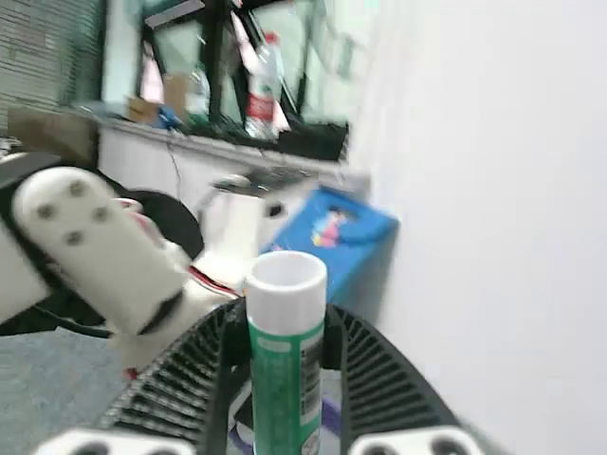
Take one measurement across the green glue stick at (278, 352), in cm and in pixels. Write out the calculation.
True size ≈ 1.9 cm
Edges: (251, 352), (321, 352)
Size in the image = 321 - 251 = 70 px
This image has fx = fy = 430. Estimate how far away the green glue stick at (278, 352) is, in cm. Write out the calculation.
Distance = focal length × true size / size in the image = 430 × 1.9 / 70 = 11.7 cm
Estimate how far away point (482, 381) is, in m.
0.53
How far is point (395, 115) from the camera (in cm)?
70.7
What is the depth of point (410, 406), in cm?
8.5
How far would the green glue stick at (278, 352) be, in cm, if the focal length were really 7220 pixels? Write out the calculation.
Distance = focal length × true size / size in the image = 7220 × 1.9 / 70 = 196.0 cm
